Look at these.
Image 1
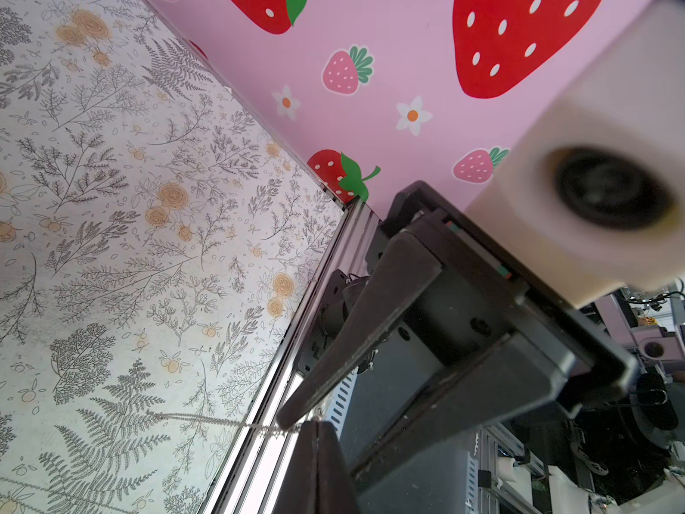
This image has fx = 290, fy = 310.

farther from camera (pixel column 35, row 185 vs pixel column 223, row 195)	pixel column 223, row 195
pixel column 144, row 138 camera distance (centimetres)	40
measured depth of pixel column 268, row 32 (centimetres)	51
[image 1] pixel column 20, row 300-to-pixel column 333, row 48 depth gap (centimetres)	24
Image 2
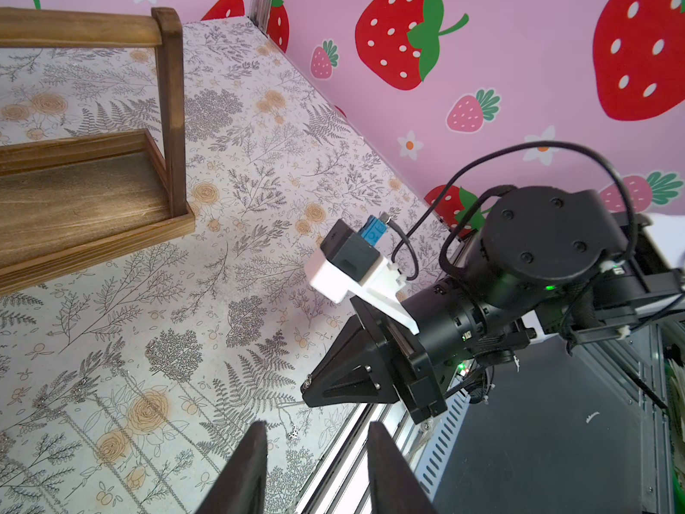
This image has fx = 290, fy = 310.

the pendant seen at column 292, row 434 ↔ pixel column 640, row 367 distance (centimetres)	85
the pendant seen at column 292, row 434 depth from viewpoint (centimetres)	35
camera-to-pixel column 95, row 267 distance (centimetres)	33
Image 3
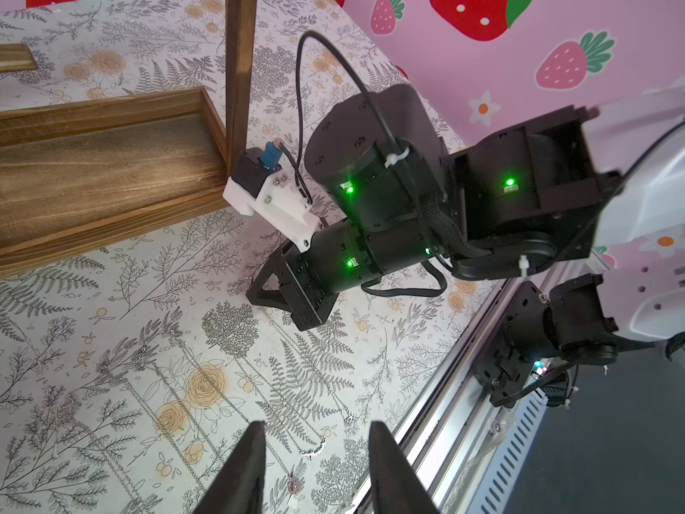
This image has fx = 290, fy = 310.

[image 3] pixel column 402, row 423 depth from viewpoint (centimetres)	35
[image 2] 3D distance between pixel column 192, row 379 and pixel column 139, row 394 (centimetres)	5
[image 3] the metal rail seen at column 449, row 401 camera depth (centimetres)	38
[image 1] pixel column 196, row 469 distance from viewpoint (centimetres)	31
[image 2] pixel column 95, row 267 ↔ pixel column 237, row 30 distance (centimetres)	58
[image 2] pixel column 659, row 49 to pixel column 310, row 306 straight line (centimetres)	58
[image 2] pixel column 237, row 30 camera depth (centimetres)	65
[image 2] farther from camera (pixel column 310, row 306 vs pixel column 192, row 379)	pixel column 310, row 306
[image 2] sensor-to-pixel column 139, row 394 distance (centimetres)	30
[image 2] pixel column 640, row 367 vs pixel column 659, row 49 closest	pixel column 659, row 49
